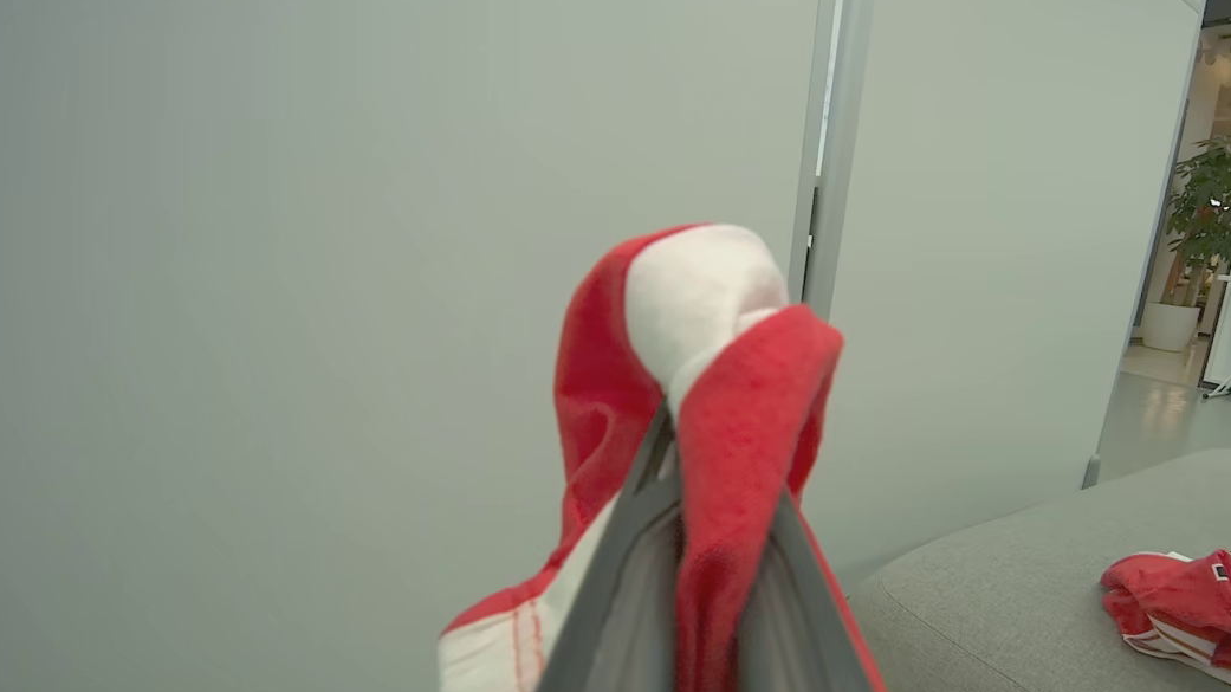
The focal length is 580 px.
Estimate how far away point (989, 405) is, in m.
1.069
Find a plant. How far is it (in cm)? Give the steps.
Pixel: (1207, 206)
Endpoints: (1184, 305), (1220, 137)
Apparent size = √((1220 - 1184)² + (305 - 137)²) = 172 px
Physical size ≈ 110.1 cm
Distance = focal length × physical size / apparent size = 580 × 110.1 / 172 = 371.3 cm
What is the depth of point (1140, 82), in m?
1.068
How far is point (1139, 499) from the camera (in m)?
0.783
